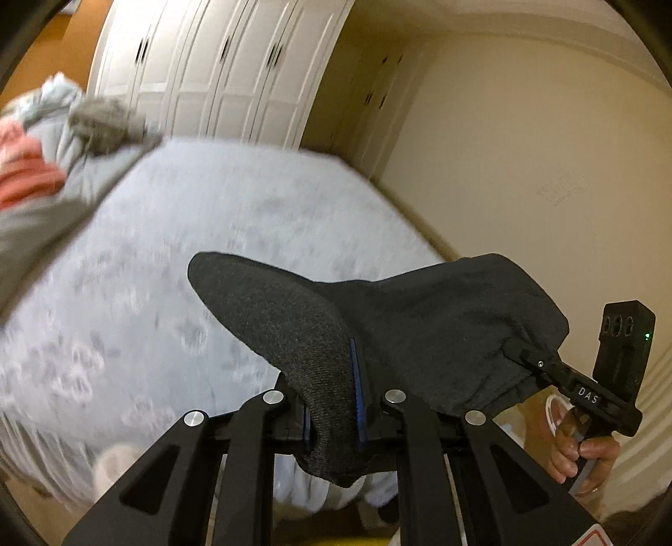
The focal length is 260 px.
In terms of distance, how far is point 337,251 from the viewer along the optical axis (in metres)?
0.75

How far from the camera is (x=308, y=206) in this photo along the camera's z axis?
0.94m

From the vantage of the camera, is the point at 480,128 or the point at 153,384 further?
the point at 480,128

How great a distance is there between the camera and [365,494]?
0.28 metres

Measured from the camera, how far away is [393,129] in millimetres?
2783

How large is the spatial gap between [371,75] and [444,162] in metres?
2.30

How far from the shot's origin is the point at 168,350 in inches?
13.65

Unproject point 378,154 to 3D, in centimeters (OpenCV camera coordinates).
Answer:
(54.3, -167.7, 306.6)

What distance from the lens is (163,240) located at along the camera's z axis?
54.4 cm

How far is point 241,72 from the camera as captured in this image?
153.6 cm

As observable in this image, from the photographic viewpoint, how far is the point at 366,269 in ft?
2.38

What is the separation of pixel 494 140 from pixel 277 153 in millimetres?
1748

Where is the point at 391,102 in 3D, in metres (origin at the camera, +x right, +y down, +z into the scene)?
(0.718, -2.387, 2.783)

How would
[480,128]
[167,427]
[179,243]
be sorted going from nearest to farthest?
[167,427] < [179,243] < [480,128]

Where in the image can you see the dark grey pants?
[399, 328]

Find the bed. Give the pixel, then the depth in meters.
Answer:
(210, 235), 0.619 meters

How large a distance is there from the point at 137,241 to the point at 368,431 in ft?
2.27

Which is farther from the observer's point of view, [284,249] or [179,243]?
[284,249]

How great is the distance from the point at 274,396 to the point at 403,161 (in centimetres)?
306.2
